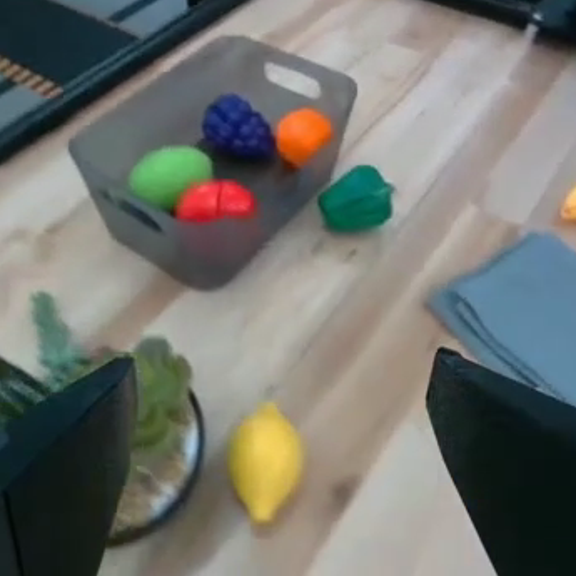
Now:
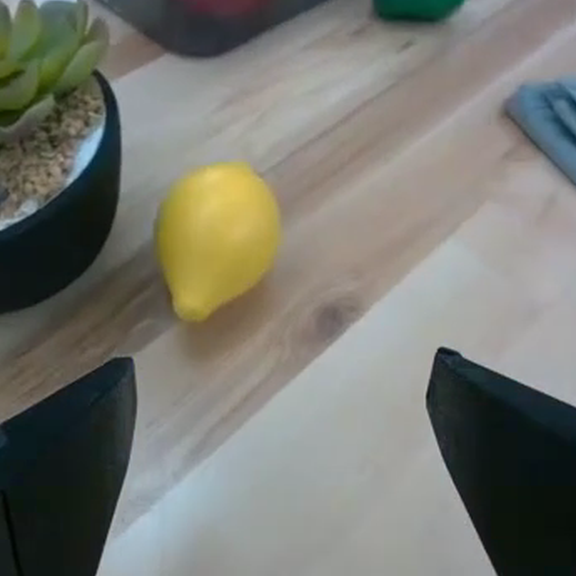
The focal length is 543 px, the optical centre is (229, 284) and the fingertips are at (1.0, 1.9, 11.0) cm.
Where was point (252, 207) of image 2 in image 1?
[285, 444]
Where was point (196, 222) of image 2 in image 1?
[251, 461]
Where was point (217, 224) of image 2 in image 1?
[265, 460]
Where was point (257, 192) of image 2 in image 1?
[284, 429]
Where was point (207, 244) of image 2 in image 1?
[262, 475]
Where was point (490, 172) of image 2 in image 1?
[423, 359]
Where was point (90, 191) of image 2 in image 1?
[196, 466]
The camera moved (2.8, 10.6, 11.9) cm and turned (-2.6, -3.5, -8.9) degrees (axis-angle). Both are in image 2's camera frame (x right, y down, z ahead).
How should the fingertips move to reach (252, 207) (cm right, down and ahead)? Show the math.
In image 1: (285, 444)
Lens distortion: small
Without the rotation = (285, 444) rotated by (2.6, 3.5, 8.9) degrees = (294, 428)
Disparity in y = 428 − 207 = 221 px
Pixels from centre = 428 − 284 = 144 px
Depth = (focal length × move down − pixels from centre × move ahead) ÷ disparity = (543 × 10.6 − 144 × 11.9) ÷ 221 = (5755.8 − 1713.6) ÷ 221 = 4042.2 ÷ 221 = 18.3 cm
Right of the camera = (x − centre x) × depth ÷ focal length = (252 − 229) × 18.3 ÷ 543 = 0.8 cm
Down from the camera = (y − centre y) × depth ÷ focal length = (207 − 284) × 18.3 ÷ 543 = -2.6 cm
Offset = (right, down, depth) − fingertips = (0.8, -2.6, 18.3) − (1.0, 1.9, 11.0) = (-0.2, -4.5, 7.3) cm
Between the fingers? no
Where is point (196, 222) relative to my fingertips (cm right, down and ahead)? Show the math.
In image 1: (251, 461)
Lens distortion: small
Without the rotation = (251, 461) rotated by (2.6, 3.5, 8.9) degrees = (258, 438)
Disparity in y = 438 − 222 = 216 px
Pixels from centre = 438 − 284 = 154 px
Depth = (focal length × move down − pixels from centre × move ahead) ÷ disparity = (543 × 10.6 − 154 × 11.9) ÷ 216 = (5755.8 − 1832.6) ÷ 216 = 3923.2 ÷ 216 = 18.2 cm
Right of the camera = (x − centre x) × depth ÷ focal length = (196 − 229) × 18.2 ÷ 543 = -1.1 cm
Down from the camera = (y − centre y) × depth ÷ focal length = (222 − 284) × 18.2 ÷ 543 = -2.1 cm
Offset = (right, down, depth) − fingertips = (-1.1, -2.1, 18.2) − (1.0, 1.9, 11.0) = (-2.1, -4.0, 7.2) cm
Between the fingers? no
